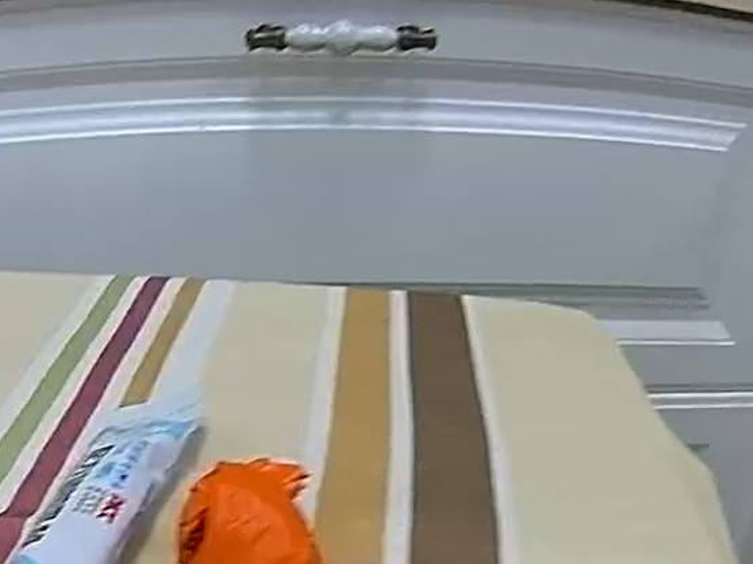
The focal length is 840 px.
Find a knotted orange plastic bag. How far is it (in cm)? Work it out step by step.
Position in the image: (244, 531)
Edges: (177, 547), (308, 526)
Apparent size = √((308 - 177)² + (547 - 526)²) = 133 px
Physical size ≈ 3.8 cm
Depth = focal length × physical size / apparent size = 840 × 3.8 / 133 = 24.0 cm
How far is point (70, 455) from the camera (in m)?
0.315
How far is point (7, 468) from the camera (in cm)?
30.8
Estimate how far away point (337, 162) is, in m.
0.546
